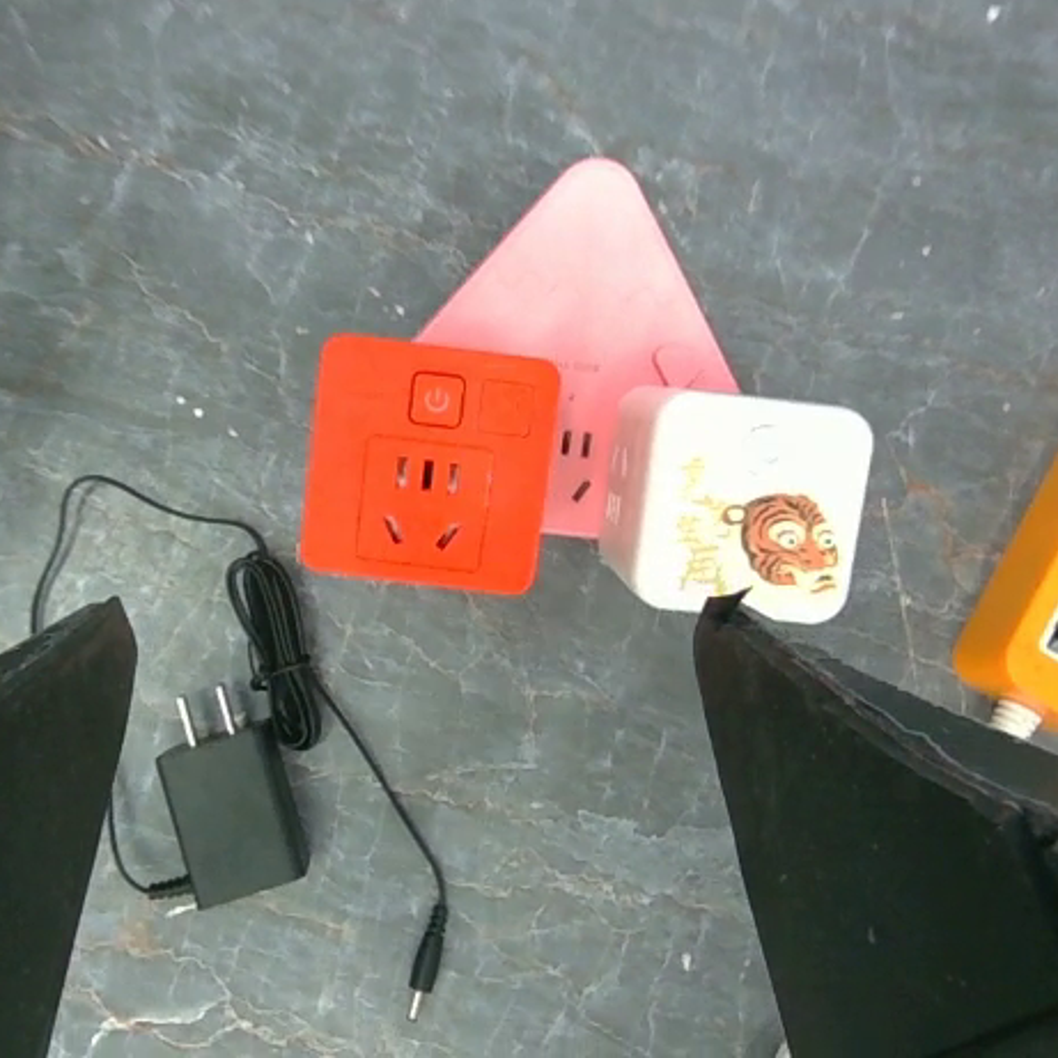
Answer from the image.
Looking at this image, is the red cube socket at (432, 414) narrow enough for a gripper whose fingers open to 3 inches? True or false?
True.
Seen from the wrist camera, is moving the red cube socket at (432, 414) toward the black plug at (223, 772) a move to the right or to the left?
Left.
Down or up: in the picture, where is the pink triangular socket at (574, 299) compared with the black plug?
Up.
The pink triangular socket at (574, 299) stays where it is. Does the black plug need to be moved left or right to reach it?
Right.
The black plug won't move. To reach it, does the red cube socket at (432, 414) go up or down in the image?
Down.
